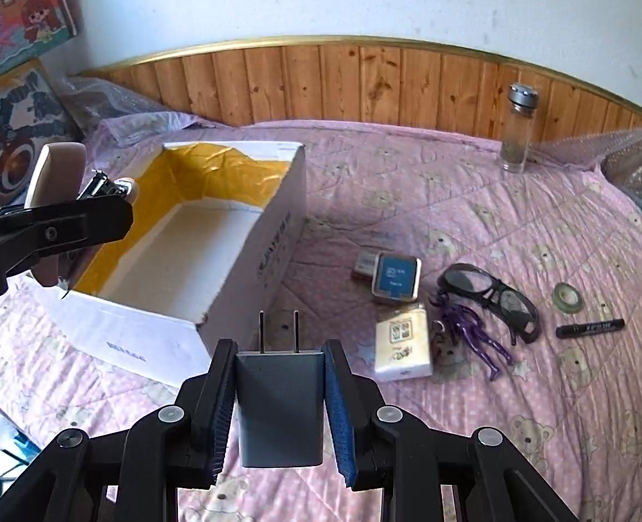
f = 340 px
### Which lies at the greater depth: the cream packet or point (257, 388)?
The cream packet.

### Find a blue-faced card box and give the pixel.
(396, 277)

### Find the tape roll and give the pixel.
(568, 296)

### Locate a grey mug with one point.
No grey mug in view.

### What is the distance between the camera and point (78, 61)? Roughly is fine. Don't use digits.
Seven hundred forty-three millimetres.

